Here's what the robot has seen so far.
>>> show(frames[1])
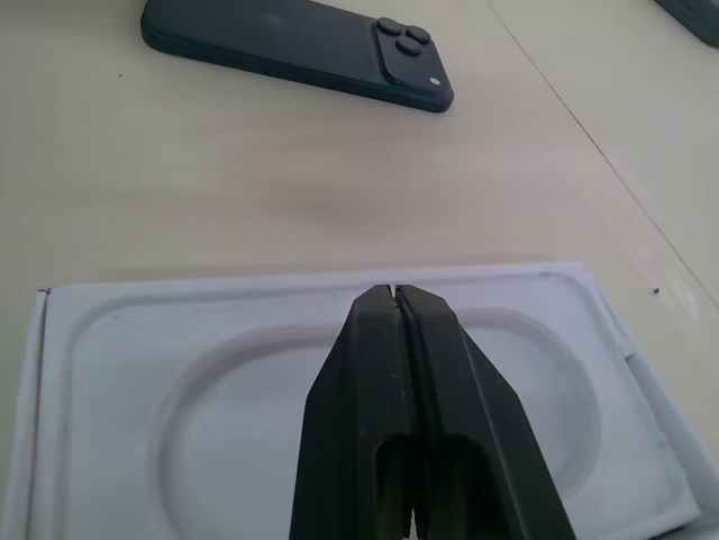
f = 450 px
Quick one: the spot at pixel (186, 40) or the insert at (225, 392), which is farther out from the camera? The spot at pixel (186, 40).
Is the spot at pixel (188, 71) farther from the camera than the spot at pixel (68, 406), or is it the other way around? The spot at pixel (188, 71).
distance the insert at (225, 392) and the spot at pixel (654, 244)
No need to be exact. 10 in.
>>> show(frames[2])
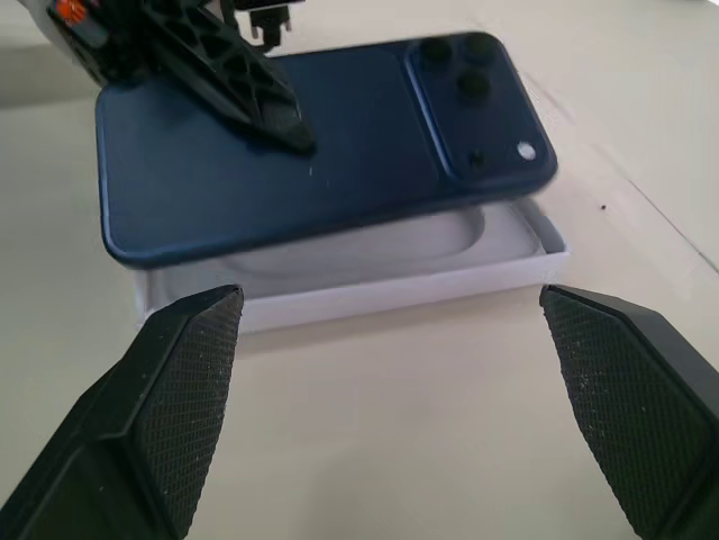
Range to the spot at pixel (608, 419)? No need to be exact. 3 in.
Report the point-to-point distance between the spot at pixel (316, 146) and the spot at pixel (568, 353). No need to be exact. 4 in.
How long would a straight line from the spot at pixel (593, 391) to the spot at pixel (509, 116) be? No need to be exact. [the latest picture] 5 in.
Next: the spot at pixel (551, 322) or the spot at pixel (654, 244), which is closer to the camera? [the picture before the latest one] The spot at pixel (551, 322).
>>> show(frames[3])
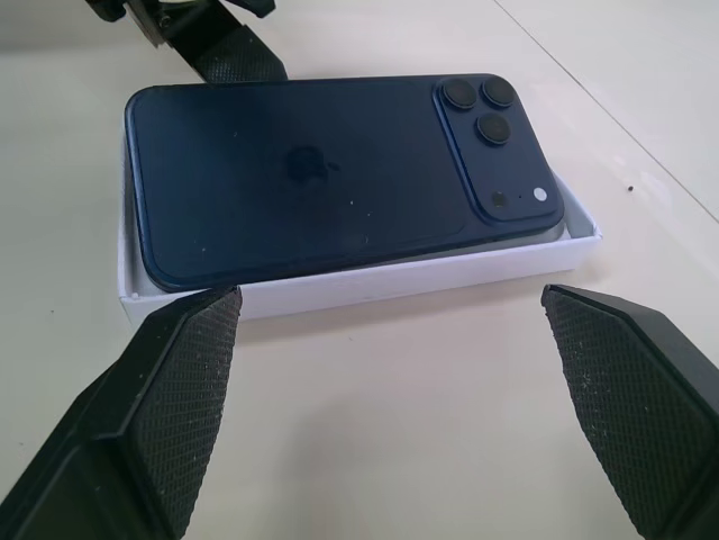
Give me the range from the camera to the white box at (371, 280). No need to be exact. 6 in.
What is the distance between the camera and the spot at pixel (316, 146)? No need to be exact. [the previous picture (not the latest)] 6 in.
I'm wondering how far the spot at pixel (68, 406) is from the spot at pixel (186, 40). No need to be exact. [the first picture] 7 in.
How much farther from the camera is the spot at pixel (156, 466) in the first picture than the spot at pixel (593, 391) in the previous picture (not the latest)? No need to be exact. 1 in.
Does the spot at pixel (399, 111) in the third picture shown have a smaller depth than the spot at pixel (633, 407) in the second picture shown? Nope.
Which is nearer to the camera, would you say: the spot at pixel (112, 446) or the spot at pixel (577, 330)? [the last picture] The spot at pixel (112, 446).
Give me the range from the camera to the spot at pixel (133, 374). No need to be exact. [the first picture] 5 in.
